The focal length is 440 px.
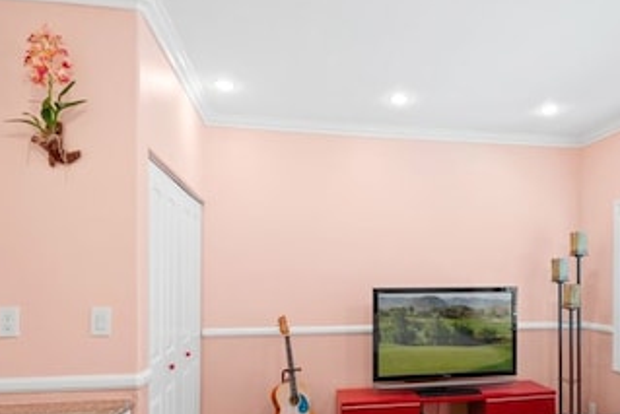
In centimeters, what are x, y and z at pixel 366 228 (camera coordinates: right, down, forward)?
(52, 21, 376)

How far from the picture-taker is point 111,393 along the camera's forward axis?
1.95m

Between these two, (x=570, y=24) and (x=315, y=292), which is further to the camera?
(x=315, y=292)

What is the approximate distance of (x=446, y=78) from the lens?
2944 mm

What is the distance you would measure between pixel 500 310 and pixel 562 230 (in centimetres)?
107

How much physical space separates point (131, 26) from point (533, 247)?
3445 millimetres

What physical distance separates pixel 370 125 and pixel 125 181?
2.29 meters

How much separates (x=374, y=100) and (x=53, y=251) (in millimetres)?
2261

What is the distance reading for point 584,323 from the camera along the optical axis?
11.8ft

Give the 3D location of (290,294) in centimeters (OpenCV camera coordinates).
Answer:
(-13, 75, 363)

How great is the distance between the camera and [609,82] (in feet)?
9.27

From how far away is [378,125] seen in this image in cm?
386

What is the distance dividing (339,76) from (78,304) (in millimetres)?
1999

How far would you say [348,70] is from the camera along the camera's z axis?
293 cm

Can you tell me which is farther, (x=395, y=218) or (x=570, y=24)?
(x=395, y=218)

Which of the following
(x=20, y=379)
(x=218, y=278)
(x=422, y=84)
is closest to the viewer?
(x=20, y=379)

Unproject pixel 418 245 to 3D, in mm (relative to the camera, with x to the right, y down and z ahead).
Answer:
(991, 363, 3761)

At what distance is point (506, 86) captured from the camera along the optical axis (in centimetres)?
300

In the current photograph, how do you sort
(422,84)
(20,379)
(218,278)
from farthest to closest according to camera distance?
(218,278) → (422,84) → (20,379)

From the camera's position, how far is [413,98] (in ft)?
10.7

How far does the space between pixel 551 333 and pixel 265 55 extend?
3.33 metres

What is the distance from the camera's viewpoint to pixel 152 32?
2.43m

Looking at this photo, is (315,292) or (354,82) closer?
(354,82)
